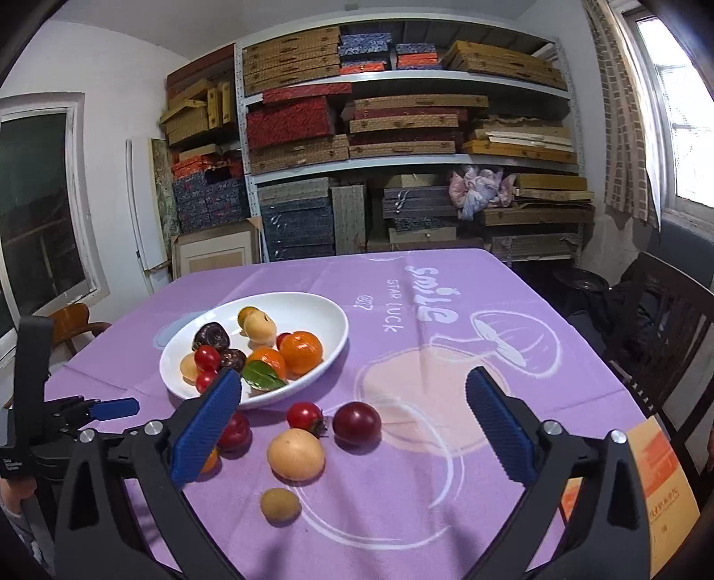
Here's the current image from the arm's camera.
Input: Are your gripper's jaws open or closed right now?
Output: The jaws are open.
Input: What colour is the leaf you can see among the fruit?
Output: Green
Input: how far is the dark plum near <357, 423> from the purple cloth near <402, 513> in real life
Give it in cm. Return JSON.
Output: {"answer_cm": 8.1}
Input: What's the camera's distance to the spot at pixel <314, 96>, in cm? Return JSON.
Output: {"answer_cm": 102.4}
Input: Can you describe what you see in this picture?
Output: A gripper is held over a table with a printed cloth, where a dish of assorted fruit sits with more pieces scattered beside it, and shelves stacked with boxes stand behind.
